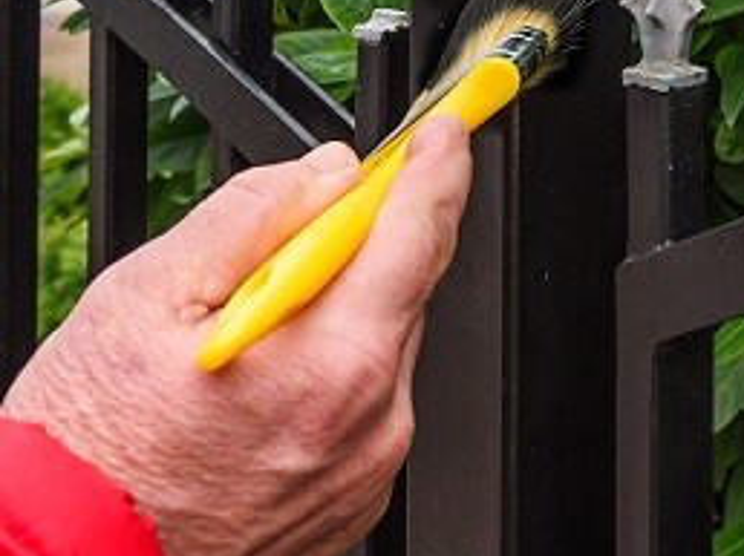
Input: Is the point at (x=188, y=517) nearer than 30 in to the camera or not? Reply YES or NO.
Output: NO
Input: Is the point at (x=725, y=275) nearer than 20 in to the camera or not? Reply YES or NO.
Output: NO
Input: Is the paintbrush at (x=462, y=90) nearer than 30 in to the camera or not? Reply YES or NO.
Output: NO
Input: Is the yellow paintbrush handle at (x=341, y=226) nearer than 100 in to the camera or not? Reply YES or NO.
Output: YES
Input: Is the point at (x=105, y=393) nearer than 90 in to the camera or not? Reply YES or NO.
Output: YES
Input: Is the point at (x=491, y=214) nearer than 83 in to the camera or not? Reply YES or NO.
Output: YES
